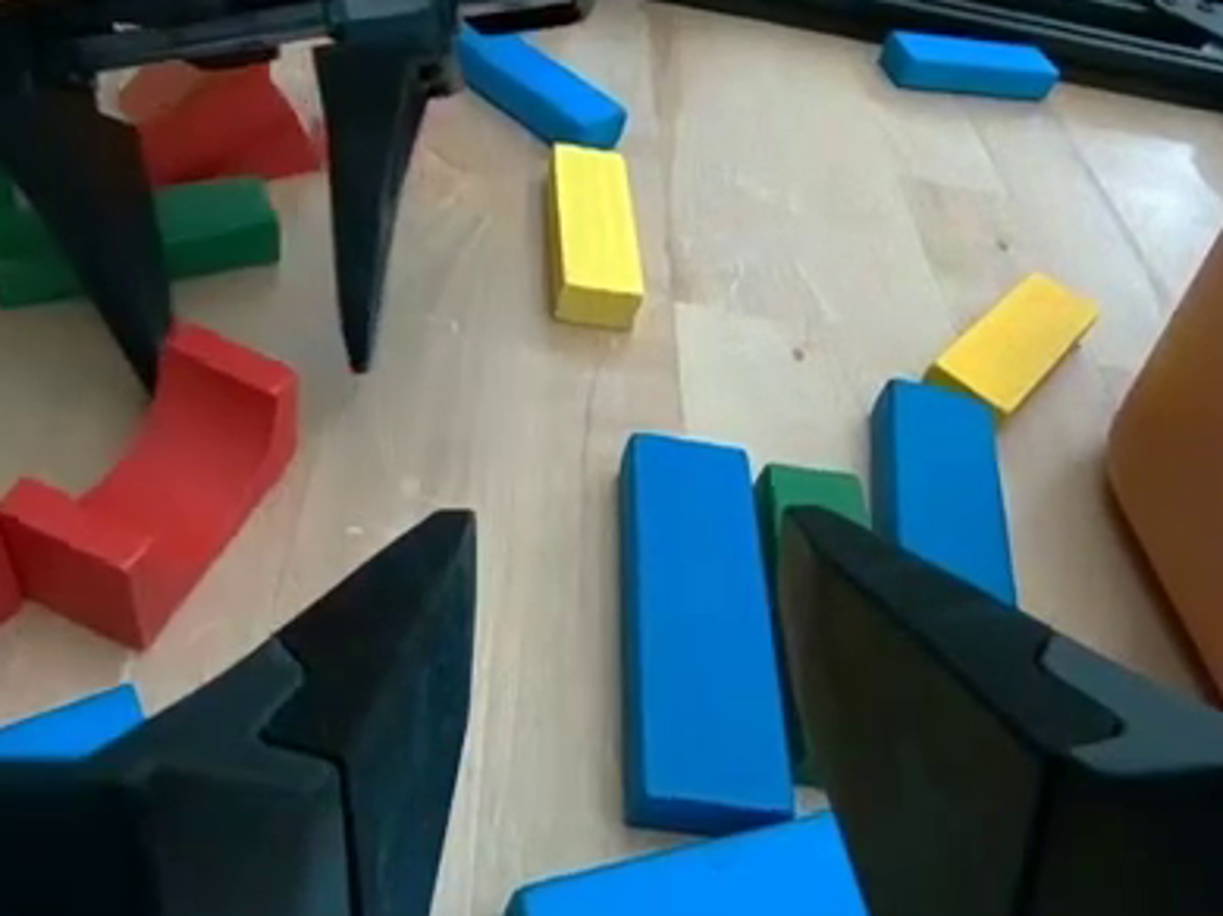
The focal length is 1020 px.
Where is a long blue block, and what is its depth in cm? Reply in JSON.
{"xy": [954, 64], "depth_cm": 43.4}
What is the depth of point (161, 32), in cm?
22.0
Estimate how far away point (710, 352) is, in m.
0.295
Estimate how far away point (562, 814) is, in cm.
19.3
